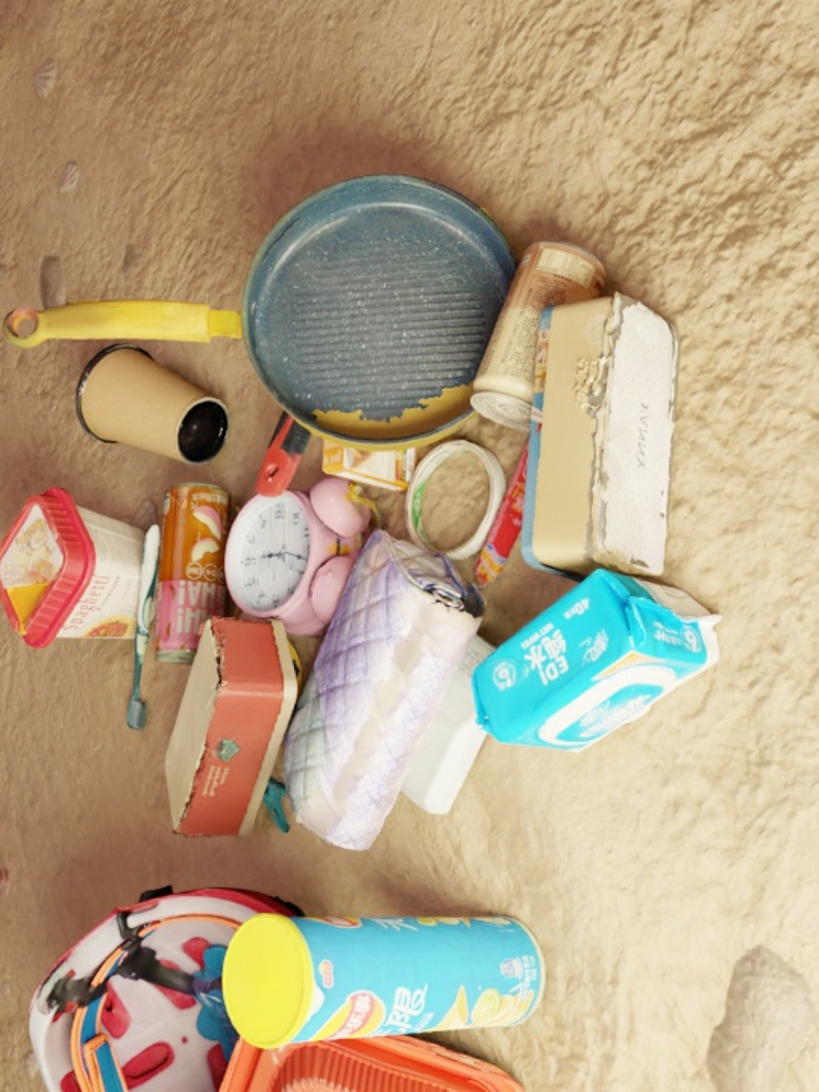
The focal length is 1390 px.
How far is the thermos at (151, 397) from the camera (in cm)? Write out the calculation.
Edge pixels: (77, 385), (228, 424)
Real size across the line of sight ≈ 13.9 cm
Size in the image = √((228 − 77)² + (424 − 385)²) = 156 px
Depth = focal length × real size / size in the image = 1390 × 13.9 / 156 = 123.9 cm
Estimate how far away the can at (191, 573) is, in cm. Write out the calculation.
Edge pixels: (200, 483), (185, 663)
Real size across the line of sight ≈ 15.2 cm
Size in the image = √((200 − 185)² + (663 − 483)²) = 181 px
Depth = focal length × real size / size in the image = 1390 × 15.2 / 181 = 116.7 cm
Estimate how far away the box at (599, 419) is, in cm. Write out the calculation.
Edge pixels: (610, 296), (589, 572)
Real size across the line of sight ≈ 17.1 cm
Size in the image = √((610 − 589)² + (572 − 296)²) = 277 px
Depth = focal length × real size / size in the image = 1390 × 17.1 / 277 = 85.8 cm
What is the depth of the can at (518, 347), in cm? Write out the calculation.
Edge pixels: (575, 246), (489, 420)
Real size across the line of sight ≈ 12.8 cm
Size in the image = √((575 − 489)² + (420 − 246)²) = 194 px
Depth = focal length × real size / size in the image = 1390 × 12.8 / 194 = 91.7 cm
